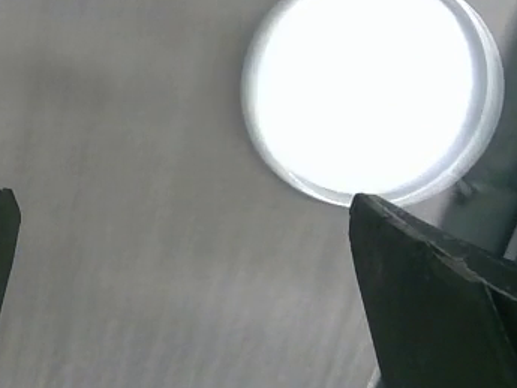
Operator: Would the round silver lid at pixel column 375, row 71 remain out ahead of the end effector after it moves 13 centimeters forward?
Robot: no
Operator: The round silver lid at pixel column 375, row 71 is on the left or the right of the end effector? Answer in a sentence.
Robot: Compared with the jaws, the round silver lid at pixel column 375, row 71 is off to the right.
